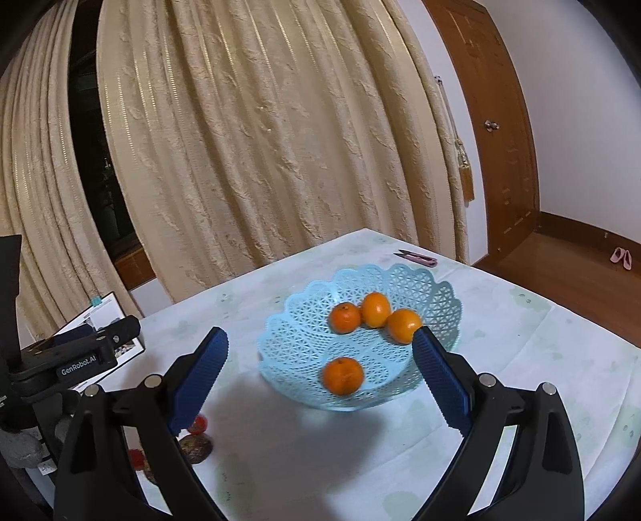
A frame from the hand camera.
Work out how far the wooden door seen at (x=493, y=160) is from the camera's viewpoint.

44.9in

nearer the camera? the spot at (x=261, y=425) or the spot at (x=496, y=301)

The spot at (x=261, y=425)

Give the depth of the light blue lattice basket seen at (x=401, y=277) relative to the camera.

12.0in

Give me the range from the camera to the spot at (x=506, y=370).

6.5in

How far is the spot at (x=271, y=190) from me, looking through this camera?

29.9in

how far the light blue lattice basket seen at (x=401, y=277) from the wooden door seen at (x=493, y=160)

56.7in

